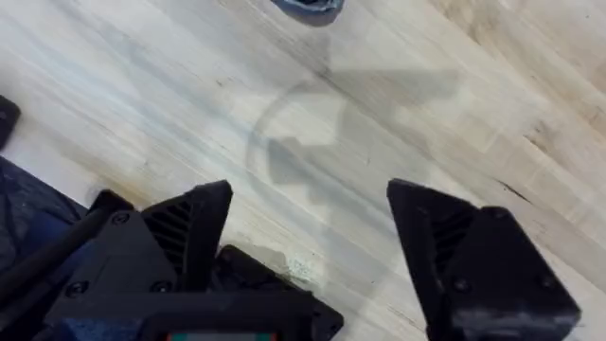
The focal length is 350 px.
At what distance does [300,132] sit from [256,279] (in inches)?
8.12

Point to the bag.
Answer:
(308, 8)

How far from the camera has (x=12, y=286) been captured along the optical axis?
296mm

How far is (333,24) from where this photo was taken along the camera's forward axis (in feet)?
1.28

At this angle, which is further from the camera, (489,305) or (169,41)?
(169,41)

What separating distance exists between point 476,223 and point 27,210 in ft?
5.77

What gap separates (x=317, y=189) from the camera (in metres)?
0.44

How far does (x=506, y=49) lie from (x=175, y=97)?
0.39 m

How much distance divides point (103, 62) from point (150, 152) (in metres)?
0.12

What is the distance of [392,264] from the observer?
0.47 m

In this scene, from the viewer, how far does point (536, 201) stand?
441 millimetres

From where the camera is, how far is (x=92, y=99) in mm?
415

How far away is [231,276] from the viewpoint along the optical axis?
0.46 m

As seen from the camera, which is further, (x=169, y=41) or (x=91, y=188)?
(x=91, y=188)

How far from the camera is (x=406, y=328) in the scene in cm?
49.4

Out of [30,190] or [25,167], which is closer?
[25,167]

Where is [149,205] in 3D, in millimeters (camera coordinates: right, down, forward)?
(-206, 51, 451)

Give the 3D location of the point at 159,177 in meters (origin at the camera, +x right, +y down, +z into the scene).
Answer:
(-0.187, 0.015, 0.440)
